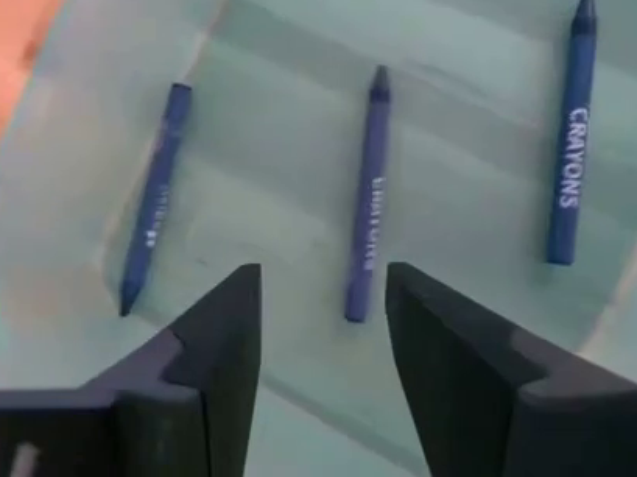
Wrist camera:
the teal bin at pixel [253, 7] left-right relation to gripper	left
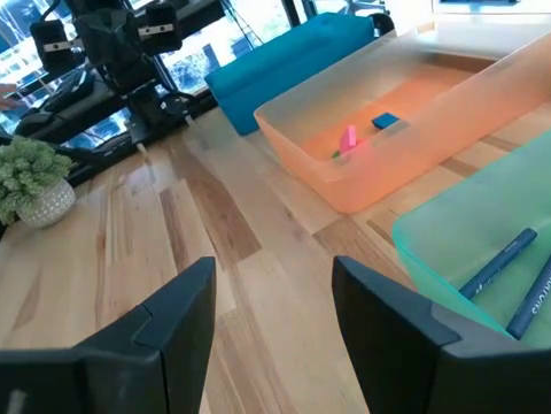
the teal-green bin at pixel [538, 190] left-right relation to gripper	right
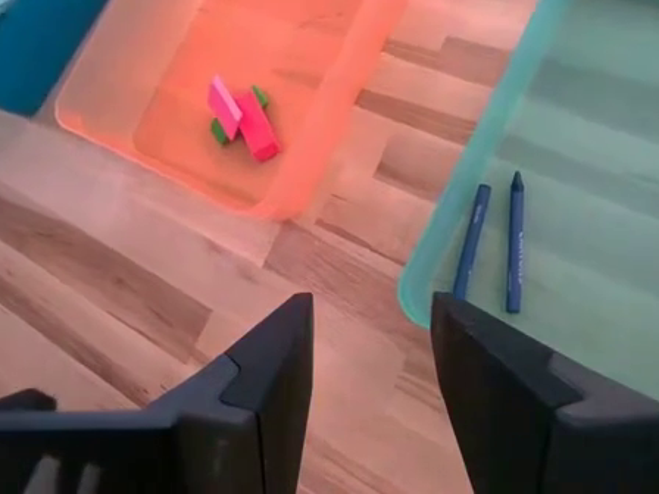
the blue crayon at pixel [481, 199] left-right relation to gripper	right
